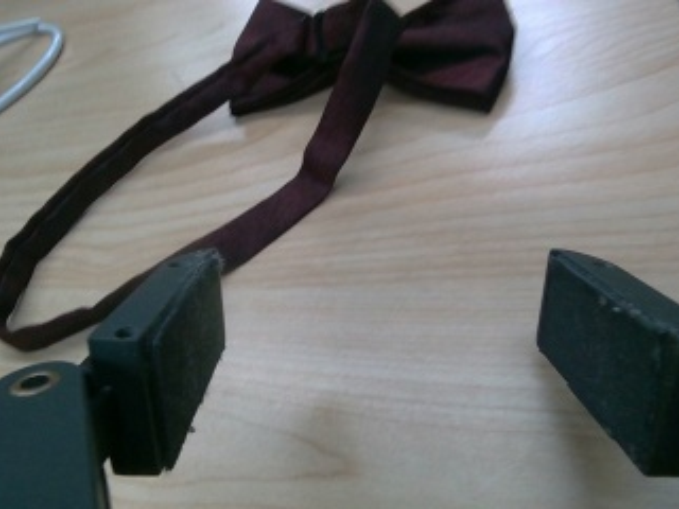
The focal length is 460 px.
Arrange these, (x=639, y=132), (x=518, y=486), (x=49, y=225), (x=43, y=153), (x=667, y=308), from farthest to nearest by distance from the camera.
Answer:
(x=43, y=153)
(x=49, y=225)
(x=639, y=132)
(x=518, y=486)
(x=667, y=308)

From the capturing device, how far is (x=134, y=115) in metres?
0.237

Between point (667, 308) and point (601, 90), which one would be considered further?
point (601, 90)

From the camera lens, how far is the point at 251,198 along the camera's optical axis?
0.173 m

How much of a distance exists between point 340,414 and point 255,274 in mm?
56

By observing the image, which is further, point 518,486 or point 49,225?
point 49,225

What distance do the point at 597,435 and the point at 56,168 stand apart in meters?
0.250

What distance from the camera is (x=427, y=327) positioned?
0.403ft

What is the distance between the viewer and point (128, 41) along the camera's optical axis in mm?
295

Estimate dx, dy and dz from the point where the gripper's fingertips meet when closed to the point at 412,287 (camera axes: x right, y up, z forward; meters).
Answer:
(0.011, -0.003, 0.019)

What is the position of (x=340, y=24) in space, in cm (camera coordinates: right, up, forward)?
(0.1, 9.1, 18.2)

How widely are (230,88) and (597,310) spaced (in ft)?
0.599

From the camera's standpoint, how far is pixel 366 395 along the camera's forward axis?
0.118 metres

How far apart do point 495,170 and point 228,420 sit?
4.31 inches

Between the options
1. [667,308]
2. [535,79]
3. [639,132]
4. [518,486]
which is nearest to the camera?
[667,308]

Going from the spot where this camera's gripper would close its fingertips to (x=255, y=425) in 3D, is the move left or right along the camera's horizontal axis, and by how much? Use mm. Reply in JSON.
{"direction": "left", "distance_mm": 32}

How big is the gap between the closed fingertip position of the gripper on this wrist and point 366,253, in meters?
0.031

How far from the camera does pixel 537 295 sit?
0.119 meters

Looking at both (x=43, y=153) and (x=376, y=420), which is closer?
(x=376, y=420)

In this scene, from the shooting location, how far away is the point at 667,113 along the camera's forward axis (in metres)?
0.139

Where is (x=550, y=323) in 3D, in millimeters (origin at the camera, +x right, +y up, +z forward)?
(42, -14, 90)

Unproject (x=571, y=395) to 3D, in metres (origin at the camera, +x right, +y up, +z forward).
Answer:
(0.053, -0.032, 0.104)

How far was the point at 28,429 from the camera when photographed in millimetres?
56

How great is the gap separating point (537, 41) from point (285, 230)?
0.123m

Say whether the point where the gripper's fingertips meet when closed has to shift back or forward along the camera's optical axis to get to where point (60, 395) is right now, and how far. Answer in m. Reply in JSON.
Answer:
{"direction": "back", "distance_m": 0.051}

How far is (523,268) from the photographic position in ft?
0.408

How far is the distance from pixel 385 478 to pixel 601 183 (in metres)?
0.101
